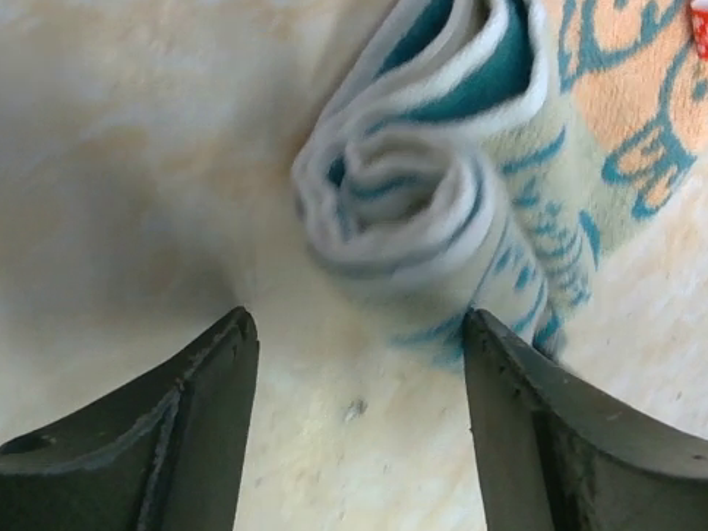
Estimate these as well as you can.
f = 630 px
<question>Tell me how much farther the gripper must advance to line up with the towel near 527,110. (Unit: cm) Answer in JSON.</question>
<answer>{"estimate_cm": 4.2}</answer>
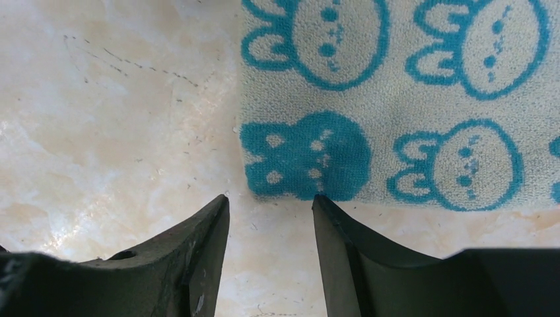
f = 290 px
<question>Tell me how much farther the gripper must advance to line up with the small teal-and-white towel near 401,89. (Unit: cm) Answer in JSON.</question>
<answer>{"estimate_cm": 3.5}</answer>
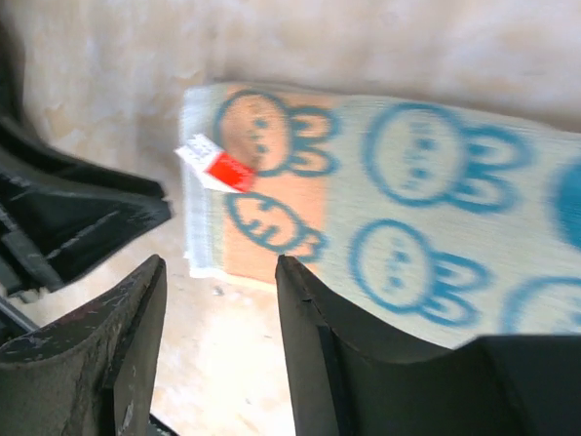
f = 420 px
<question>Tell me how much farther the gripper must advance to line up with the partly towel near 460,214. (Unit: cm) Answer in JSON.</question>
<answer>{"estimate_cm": 3.7}</answer>
